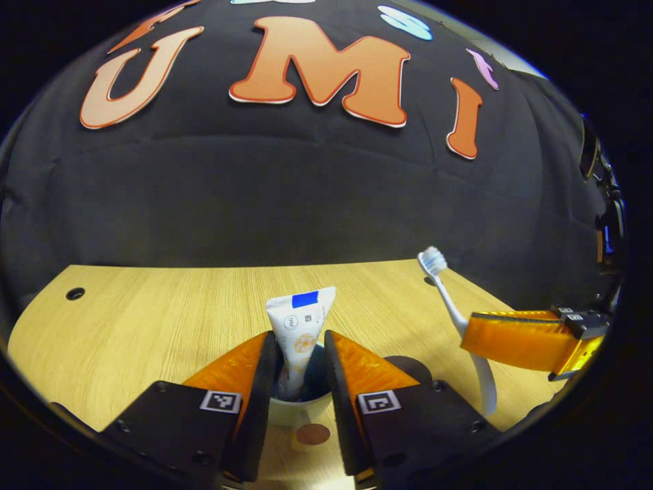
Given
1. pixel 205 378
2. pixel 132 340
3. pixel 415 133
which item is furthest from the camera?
pixel 415 133

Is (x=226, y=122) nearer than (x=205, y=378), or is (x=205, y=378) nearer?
(x=205, y=378)

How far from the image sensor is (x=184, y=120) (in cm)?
27.2

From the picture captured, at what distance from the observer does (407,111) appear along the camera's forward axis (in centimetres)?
39.7

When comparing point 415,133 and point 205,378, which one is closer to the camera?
point 205,378

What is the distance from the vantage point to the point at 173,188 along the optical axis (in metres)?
0.327

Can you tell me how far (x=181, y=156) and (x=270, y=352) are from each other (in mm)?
399

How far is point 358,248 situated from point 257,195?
0.284 m

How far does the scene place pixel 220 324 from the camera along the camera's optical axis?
29.5 centimetres

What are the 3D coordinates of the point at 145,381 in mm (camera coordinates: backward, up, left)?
(-145, -197, 219)

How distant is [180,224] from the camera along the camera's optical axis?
1.200 feet

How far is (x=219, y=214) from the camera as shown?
0.387 metres

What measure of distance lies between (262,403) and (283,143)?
0.421 m

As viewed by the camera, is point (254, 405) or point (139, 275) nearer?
point (254, 405)

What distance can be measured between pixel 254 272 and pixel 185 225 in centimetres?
19.2

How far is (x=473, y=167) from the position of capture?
53.5cm

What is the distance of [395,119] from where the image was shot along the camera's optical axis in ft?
1.307

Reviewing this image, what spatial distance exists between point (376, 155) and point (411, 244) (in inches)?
11.64

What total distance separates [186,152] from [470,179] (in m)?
0.756

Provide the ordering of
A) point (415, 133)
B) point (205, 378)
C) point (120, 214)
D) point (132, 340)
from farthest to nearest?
point (415, 133)
point (120, 214)
point (132, 340)
point (205, 378)

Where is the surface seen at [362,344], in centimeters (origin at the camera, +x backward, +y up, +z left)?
(-30.2, -17.2, -5.9)

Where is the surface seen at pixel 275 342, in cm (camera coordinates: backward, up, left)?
(-12.6, -7.2, 3.1)

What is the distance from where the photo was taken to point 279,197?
16.23 inches
